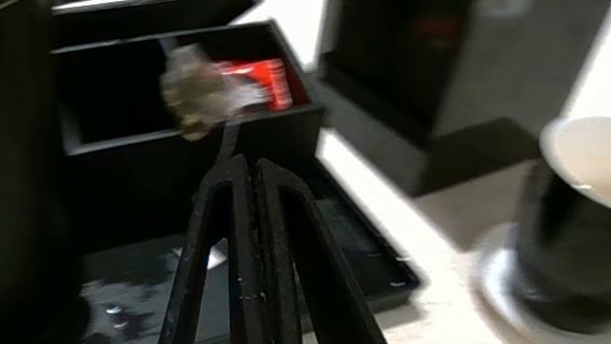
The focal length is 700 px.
What's the distance from my viewpoint to the surface at <427, 43>? -> That's 461 mm.
What's the distance from my viewpoint to the surface at <404, 43>? -> That's 479 mm.
What's the distance from my viewpoint to the surface at <376, 267>? -> That's 424 mm.
What's the distance from my viewpoint to the surface at <548, 79>? -> That's 493 mm.
What's the distance from my viewpoint to the surface at <19, 177>? -> That's 300 mm.
What's the distance from my viewpoint to the surface at <0, 311>? -> That's 326 mm.
what is distance of the surface at <8, 199> to the camera -> Approximately 300 mm.
How much distance lies between the surface at <376, 267> and the surface at <404, 43>, point to point? -> Around 152 mm.
